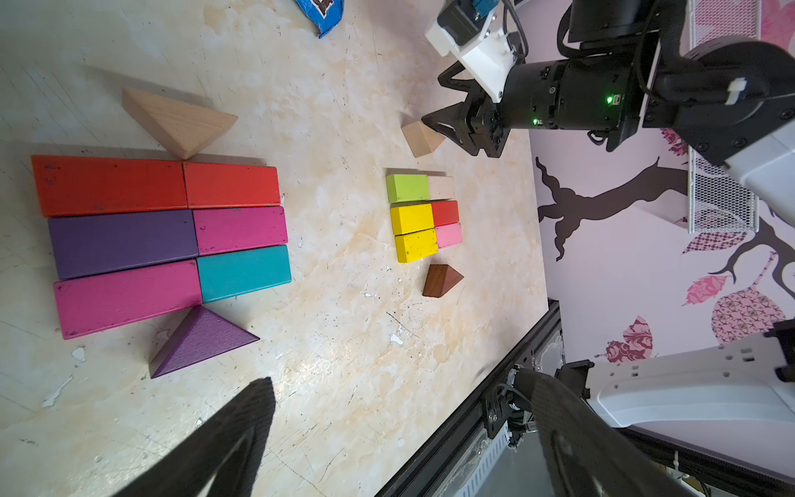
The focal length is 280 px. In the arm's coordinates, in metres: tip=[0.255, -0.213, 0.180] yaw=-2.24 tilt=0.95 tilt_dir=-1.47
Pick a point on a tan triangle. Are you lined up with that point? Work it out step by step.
Tan triangle: pixel (186, 126)
Spot straight below the gripper: (261, 337)
Gap right in the picture: about -0.052 m
Gap up in the picture: about 0.122 m
Picture right, in the arm's axes = (cos(yaw), sin(yaw)) = (cos(-2.24), sin(-2.24)) = (-0.620, -0.784)
Picture up, in the arm's axes = (-sin(yaw), cos(yaw)) = (0.784, -0.620)
Move = gap right * picture right + gap up * picture up = -0.052 * (-0.620, -0.784) + 0.122 * (0.784, -0.620) = (0.128, -0.035) m
Goal = tip + move = (0.255, -0.213) + (0.128, -0.035) = (0.383, -0.248) m
Length of the move = sqrt(0.128^2 + (-0.035)^2) = 0.133 m
Lined up (within 0.02 m)? 0.133 >= 0.02, so no
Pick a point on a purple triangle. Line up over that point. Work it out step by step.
Purple triangle: pixel (205, 335)
Spot straight below the gripper: (261, 337)
Gap right in the picture: about -0.032 m
Gap up in the picture: about 0.005 m
Picture right, in the arm's axes = (cos(yaw), sin(yaw)) = (cos(-2.24), sin(-2.24)) = (-0.620, -0.784)
Picture up, in the arm's axes = (-sin(yaw), cos(yaw)) = (0.784, -0.620)
Move = gap right * picture right + gap up * picture up = -0.032 * (-0.620, -0.784) + 0.005 * (0.784, -0.620) = (0.024, 0.022) m
Goal = tip + move = (0.255, -0.213) + (0.024, 0.022) = (0.279, -0.191) m
Length of the move = sqrt(0.024^2 + 0.022^2) = 0.033 m
Lined up already (within 0.02 m)? 0.033 >= 0.02, so no
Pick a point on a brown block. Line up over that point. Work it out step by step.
Brown block: pixel (443, 278)
Spot straight below the gripper: (261, 337)
Gap right in the picture: about 0.214 m
Gap up in the picture: about 0.037 m
Picture right, in the arm's axes = (cos(yaw), sin(yaw)) = (cos(-2.24), sin(-2.24)) = (-0.620, -0.784)
Picture up, in the arm's axes = (-sin(yaw), cos(yaw)) = (0.784, -0.620)
Move = gap right * picture right + gap up * picture up = 0.214 * (-0.620, -0.784) + 0.037 * (0.784, -0.620) = (-0.104, -0.191) m
Goal = tip + move = (0.255, -0.213) + (-0.104, -0.191) = (0.151, -0.404) m
Length of the move = sqrt((-0.104)^2 + (-0.191)^2) = 0.217 m
Lined up already (within 0.02 m)? 0.217 >= 0.02, so no
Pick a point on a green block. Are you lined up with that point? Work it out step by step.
Green block: pixel (407, 187)
Spot straight below the gripper: (261, 337)
Gap right in the picture: about 0.158 m
Gap up in the picture: about 0.136 m
Picture right, in the arm's axes = (cos(yaw), sin(yaw)) = (cos(-2.24), sin(-2.24)) = (-0.620, -0.784)
Picture up, in the arm's axes = (-sin(yaw), cos(yaw)) = (0.784, -0.620)
Move = gap right * picture right + gap up * picture up = 0.158 * (-0.620, -0.784) + 0.136 * (0.784, -0.620) = (0.009, -0.208) m
Goal = tip + move = (0.255, -0.213) + (0.009, -0.208) = (0.264, -0.421) m
Length of the move = sqrt(0.009^2 + (-0.208)^2) = 0.208 m
Lined up (within 0.02 m)? 0.208 >= 0.02, so no
